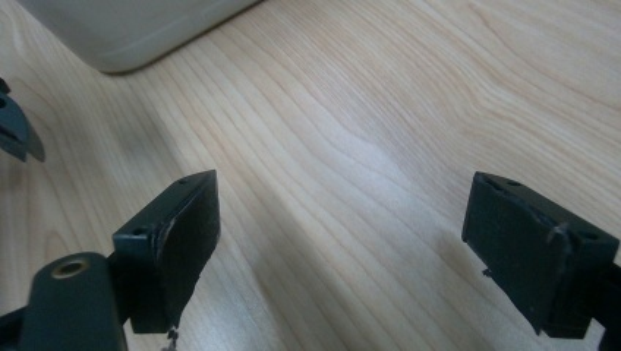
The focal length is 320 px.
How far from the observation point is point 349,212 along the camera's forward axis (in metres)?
0.121

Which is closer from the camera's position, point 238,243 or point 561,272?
point 561,272

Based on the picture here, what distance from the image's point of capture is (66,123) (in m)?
0.163

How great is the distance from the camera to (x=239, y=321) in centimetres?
10.8

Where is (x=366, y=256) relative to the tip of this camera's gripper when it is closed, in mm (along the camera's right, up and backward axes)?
(11, -22, 0)

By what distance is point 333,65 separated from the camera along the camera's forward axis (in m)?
0.158

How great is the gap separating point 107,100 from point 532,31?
217mm

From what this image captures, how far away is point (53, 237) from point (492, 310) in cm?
17.0

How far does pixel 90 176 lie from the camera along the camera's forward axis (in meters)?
0.145

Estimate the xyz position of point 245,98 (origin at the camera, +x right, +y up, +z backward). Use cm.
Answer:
(-3.1, 3.7, -15.5)

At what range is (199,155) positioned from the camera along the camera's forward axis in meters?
0.143

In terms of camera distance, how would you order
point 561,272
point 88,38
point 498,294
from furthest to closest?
point 88,38, point 498,294, point 561,272

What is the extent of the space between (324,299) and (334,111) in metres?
0.080

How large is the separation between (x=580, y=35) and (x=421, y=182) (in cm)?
11.0

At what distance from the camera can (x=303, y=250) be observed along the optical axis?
116 millimetres

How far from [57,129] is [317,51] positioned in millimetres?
139

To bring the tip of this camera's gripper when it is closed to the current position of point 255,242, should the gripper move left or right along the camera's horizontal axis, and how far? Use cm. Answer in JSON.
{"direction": "left", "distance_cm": 2.9}

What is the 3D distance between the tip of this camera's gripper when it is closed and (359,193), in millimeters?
16

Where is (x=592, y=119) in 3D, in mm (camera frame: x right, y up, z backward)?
(113, 22, -126)

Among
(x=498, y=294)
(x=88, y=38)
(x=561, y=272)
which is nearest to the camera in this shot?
(x=561, y=272)

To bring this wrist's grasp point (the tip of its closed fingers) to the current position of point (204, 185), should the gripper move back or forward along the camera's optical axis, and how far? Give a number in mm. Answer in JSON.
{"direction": "back", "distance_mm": 36}

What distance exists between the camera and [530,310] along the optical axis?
6.9cm

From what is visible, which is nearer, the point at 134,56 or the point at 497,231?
the point at 497,231

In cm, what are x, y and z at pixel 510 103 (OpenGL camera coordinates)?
(8.5, 3.1, -13.5)

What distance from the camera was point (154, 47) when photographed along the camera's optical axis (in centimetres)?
16.8

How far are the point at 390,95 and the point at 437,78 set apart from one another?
0.078ft
